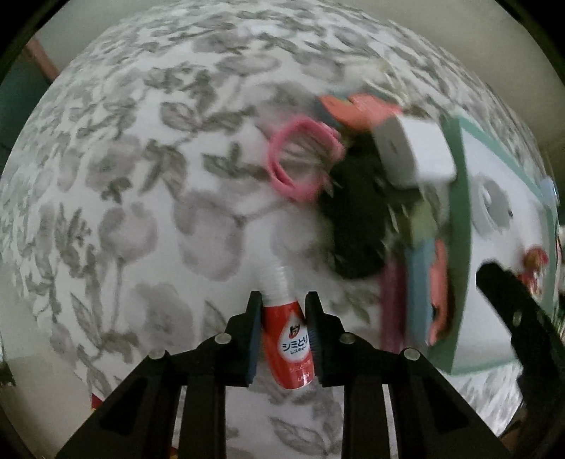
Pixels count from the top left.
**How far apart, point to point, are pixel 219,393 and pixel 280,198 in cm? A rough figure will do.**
12 cm

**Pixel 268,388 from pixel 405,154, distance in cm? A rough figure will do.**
17 cm

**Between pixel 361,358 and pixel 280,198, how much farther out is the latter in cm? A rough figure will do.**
8 cm

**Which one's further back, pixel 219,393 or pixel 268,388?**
Pixel 268,388

